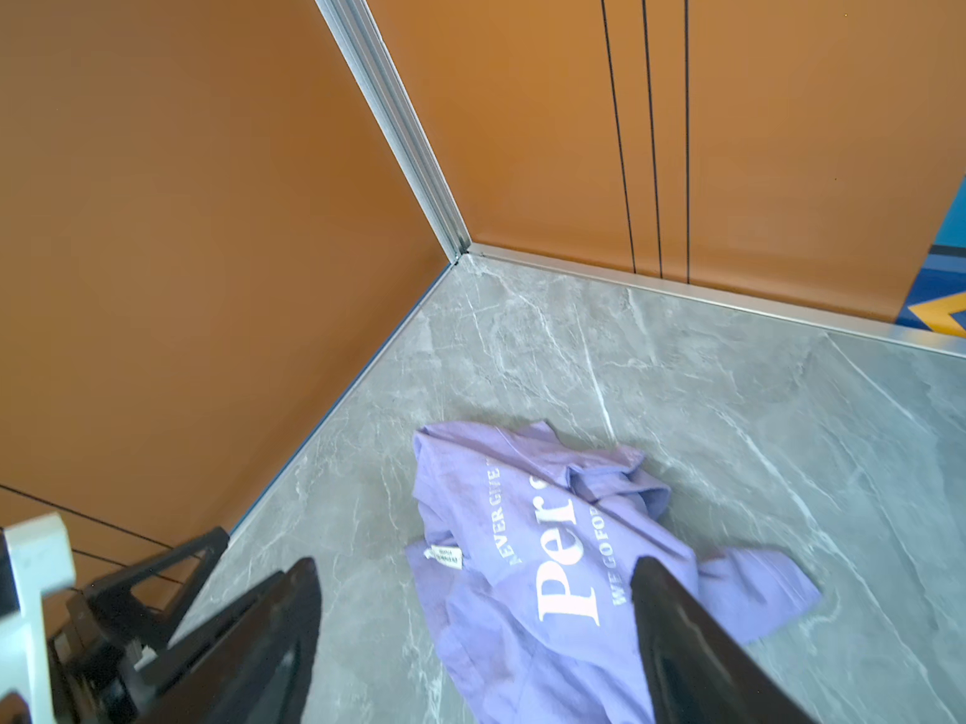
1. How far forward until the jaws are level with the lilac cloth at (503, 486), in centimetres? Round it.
About 22 cm along the axis.
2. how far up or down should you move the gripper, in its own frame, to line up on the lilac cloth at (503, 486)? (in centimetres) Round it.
Go 20 cm down.
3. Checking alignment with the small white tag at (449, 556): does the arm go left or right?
Going by the photo, left.
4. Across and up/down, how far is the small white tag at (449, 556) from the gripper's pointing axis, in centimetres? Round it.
Shift 2 cm left and 26 cm down.
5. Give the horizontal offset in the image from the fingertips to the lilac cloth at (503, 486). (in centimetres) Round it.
It comes to 3 cm right.
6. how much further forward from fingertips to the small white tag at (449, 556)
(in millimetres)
Estimated 207 mm.
